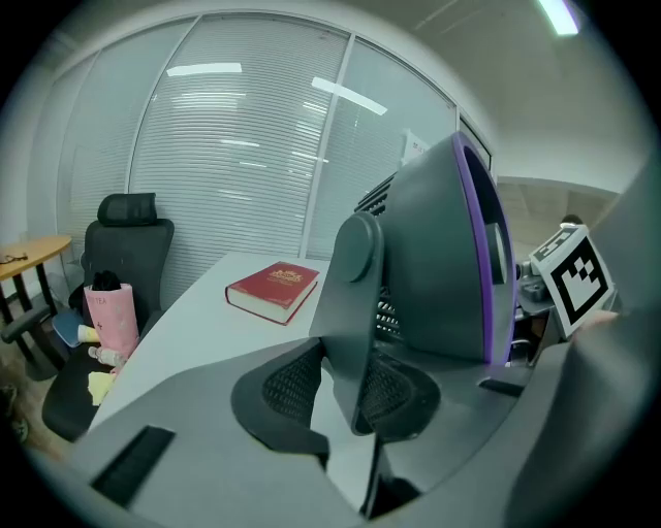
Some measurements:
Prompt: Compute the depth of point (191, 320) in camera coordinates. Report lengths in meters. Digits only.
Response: 0.260

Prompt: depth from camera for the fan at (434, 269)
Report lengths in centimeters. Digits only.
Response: 6.4

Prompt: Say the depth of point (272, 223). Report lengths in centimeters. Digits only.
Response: 77.6

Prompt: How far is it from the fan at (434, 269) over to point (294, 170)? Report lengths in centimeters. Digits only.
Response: 85.2

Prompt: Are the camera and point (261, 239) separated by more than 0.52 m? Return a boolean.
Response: true

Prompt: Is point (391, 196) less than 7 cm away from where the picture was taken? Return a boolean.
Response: false

